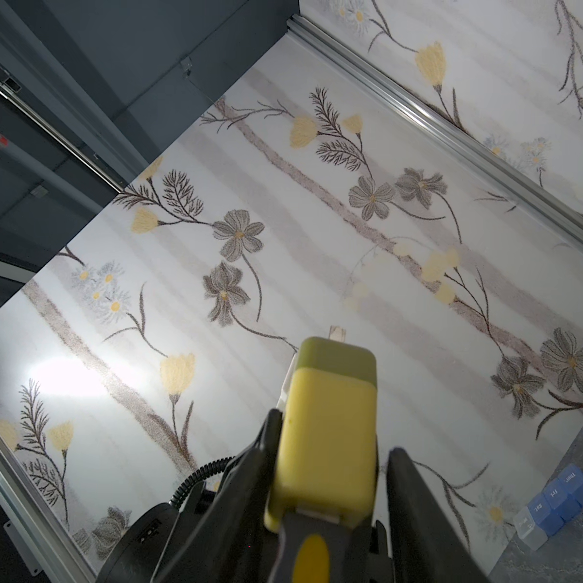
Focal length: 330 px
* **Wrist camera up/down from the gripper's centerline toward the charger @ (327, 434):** up
